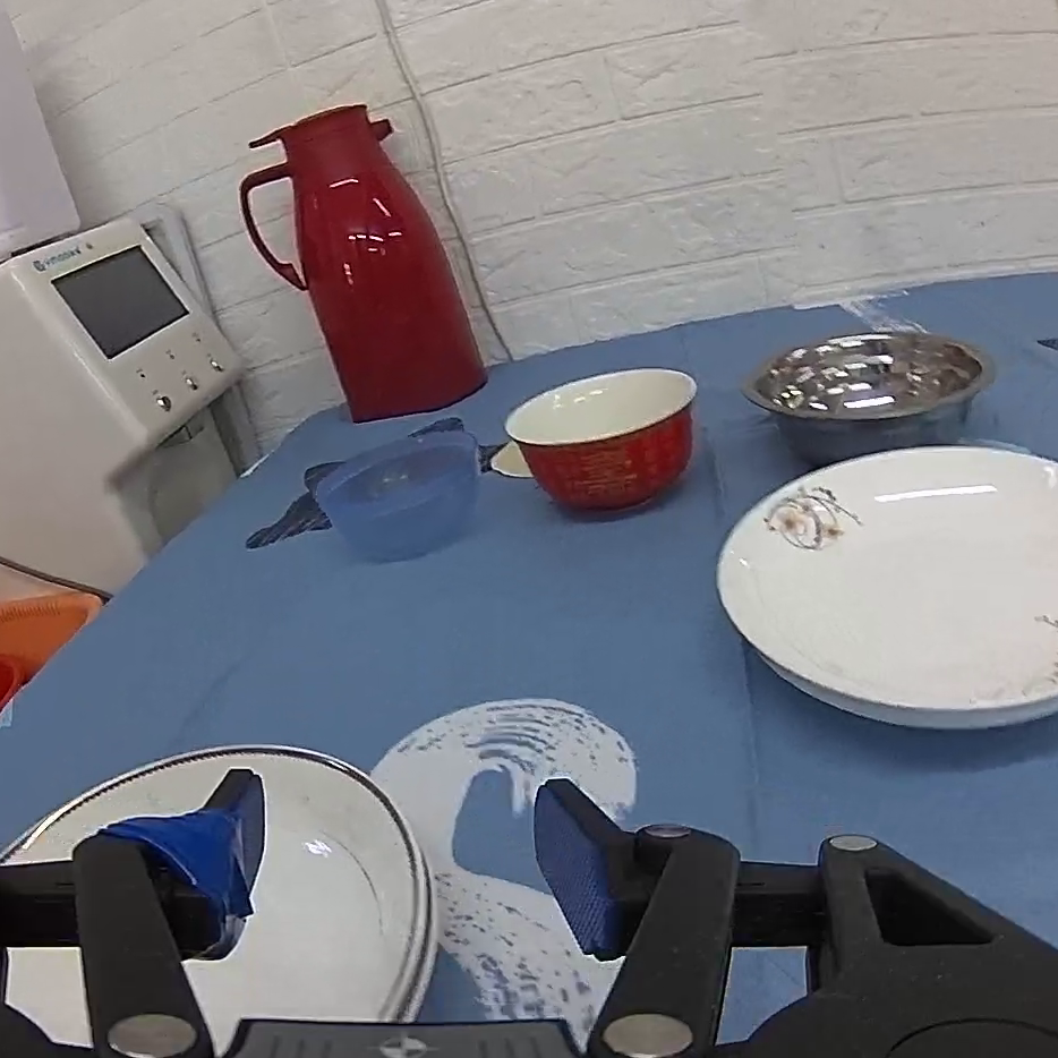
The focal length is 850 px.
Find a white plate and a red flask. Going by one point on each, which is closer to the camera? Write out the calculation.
White plate: at (952, 589), depth ≈ 28.8 cm
Red flask: at (373, 272), depth ≈ 72.4 cm
Comparison: 28.8 < 72.4
Closer: white plate
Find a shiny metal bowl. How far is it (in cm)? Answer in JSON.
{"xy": [826, 385], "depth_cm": 44.3}
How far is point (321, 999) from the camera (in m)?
0.209
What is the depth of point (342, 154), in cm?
69.2
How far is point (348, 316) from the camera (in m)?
0.746
